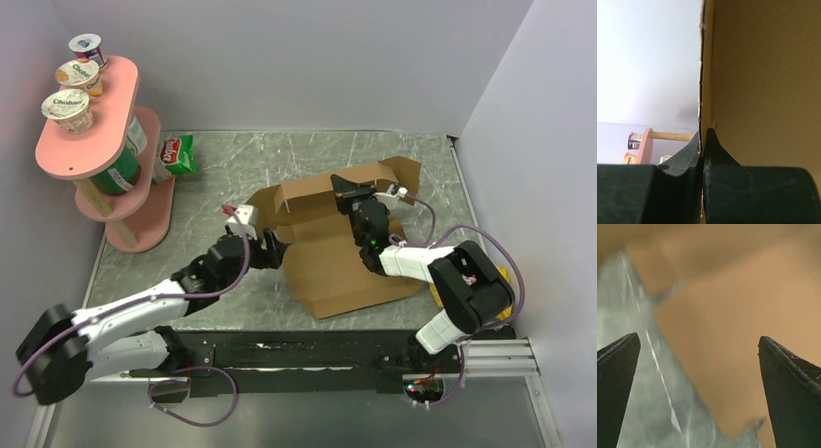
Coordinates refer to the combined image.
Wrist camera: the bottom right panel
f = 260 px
(1) My fingers vs the paper box at x=776, y=302: how far apart, left to right?
Solution: Right: 9.4 centimeters
(2) Quick check: fingertips to the paper box at x=776, y=302, along the approach axis, how far?
Solution: Around 14.5 centimeters
